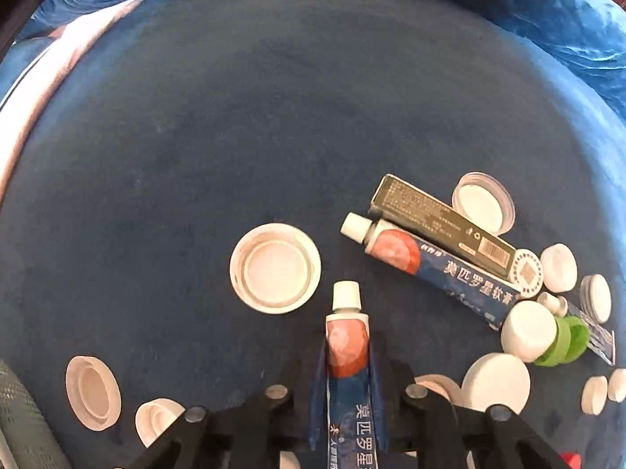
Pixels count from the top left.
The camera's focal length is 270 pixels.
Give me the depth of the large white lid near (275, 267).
approximately 12 cm

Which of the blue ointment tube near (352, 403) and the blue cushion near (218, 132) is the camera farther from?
the blue cushion

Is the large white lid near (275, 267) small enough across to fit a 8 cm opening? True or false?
true

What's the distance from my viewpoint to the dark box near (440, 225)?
approximately 13 cm

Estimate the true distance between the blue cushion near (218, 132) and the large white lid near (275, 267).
approximately 10 cm

